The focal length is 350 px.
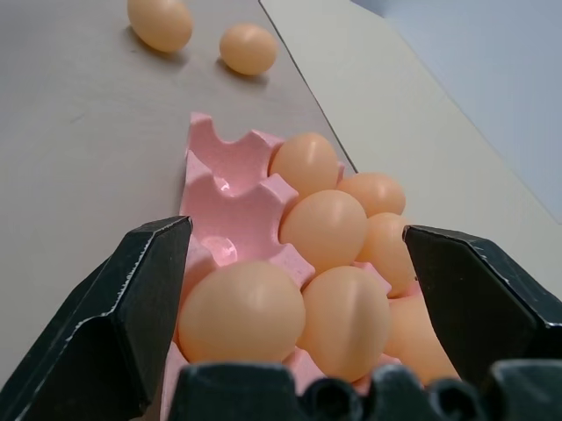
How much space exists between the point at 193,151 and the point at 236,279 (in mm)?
89

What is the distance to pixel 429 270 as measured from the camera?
0.290 ft

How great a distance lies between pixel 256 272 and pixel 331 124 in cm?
23.6

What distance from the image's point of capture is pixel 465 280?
0.073m

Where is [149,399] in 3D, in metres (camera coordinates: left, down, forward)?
(0.024, 0.036, 0.066)

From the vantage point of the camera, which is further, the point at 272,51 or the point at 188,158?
the point at 272,51

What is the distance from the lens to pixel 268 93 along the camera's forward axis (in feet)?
1.002

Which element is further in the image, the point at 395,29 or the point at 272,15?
the point at 395,29

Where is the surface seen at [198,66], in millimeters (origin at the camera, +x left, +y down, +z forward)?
(63, -115, 275)

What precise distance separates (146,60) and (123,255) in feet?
0.736

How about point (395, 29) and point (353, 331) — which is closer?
point (353, 331)

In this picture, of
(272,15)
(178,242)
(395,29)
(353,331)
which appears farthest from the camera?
(395,29)

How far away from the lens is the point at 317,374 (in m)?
0.121

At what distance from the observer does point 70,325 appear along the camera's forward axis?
0.055 metres

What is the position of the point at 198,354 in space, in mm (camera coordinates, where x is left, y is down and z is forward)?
(24, 45, 108)

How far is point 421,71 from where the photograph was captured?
0.643 m

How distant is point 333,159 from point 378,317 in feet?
0.317

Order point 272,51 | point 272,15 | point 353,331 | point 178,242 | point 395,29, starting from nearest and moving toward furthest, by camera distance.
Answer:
1. point 178,242
2. point 353,331
3. point 272,51
4. point 272,15
5. point 395,29

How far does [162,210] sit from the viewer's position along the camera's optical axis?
0.589ft

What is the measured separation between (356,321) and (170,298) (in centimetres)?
7.2

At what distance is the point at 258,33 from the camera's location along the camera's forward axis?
10.76 inches

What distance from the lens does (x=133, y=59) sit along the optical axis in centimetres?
24.2

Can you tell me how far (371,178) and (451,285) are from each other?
0.435 ft
